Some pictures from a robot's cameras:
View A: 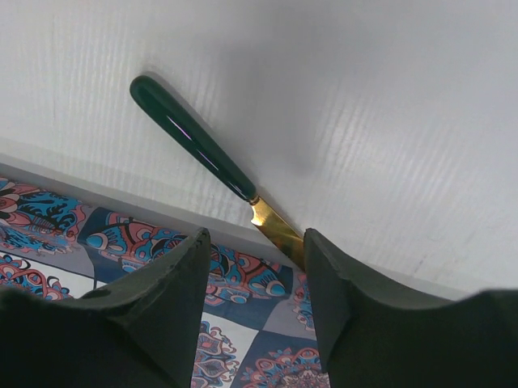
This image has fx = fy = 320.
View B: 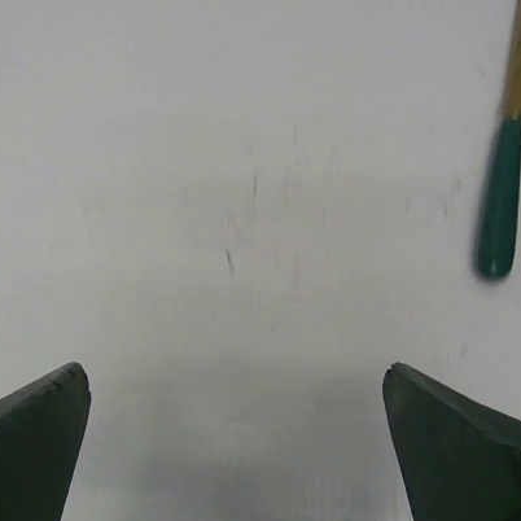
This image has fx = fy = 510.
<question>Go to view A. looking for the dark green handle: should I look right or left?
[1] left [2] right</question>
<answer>[1] left</answer>
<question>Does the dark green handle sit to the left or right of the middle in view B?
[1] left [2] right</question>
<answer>[2] right</answer>
